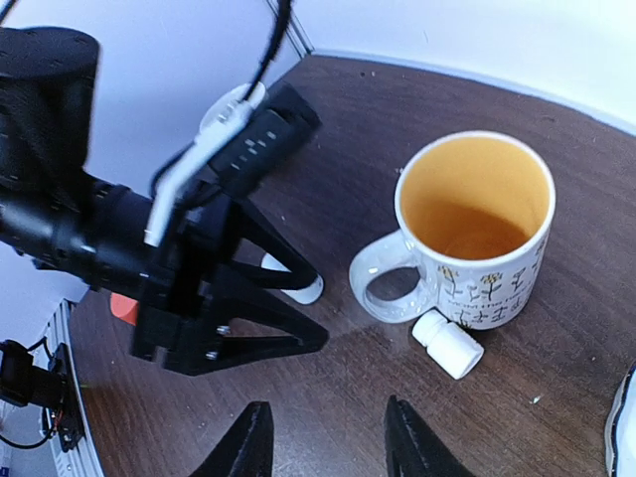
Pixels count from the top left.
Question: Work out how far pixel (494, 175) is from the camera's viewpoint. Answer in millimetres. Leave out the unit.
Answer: 190

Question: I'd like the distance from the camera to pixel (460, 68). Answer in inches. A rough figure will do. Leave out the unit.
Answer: 16

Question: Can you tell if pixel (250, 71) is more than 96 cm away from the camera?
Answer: no

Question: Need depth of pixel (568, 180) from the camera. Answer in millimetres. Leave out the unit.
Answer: 256

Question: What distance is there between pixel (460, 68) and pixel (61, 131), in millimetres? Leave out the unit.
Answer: 467

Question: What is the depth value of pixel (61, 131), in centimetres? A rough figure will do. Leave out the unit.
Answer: 11

